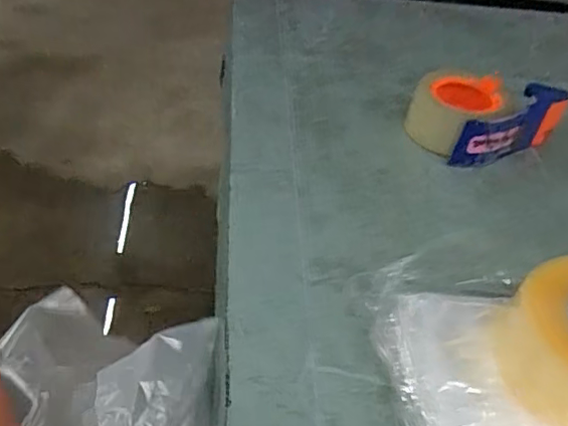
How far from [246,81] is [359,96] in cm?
14.9

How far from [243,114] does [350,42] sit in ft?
0.937

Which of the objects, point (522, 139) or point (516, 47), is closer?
point (522, 139)

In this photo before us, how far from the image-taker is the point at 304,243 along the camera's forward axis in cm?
52.0

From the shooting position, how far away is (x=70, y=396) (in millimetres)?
450

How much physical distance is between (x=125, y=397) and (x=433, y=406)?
221 millimetres

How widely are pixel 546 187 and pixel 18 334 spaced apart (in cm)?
54.1

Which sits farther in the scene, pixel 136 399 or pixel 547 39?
pixel 547 39

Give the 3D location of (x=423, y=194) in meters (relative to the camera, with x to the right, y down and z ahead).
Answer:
(0.139, -0.017, 0.600)

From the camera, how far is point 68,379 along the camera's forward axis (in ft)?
1.479

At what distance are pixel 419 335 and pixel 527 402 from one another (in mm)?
86

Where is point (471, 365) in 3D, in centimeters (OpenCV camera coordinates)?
(13.1, 10.9, 41.5)

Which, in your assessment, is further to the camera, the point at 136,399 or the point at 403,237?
the point at 403,237

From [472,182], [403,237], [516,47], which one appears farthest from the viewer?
[516,47]

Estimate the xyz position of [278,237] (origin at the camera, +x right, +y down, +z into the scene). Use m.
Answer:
(-0.006, 0.023, 0.522)

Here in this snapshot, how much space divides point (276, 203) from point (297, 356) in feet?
0.571

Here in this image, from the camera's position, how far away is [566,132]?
748 mm

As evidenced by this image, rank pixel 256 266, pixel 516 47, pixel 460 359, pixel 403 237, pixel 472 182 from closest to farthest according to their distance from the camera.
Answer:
1. pixel 460 359
2. pixel 256 266
3. pixel 403 237
4. pixel 472 182
5. pixel 516 47

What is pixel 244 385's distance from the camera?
15.83 inches

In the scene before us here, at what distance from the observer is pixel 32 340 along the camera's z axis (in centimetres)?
42.8

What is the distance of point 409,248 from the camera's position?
52.0cm

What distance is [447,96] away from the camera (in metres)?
0.692

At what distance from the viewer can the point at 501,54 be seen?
35.88 inches
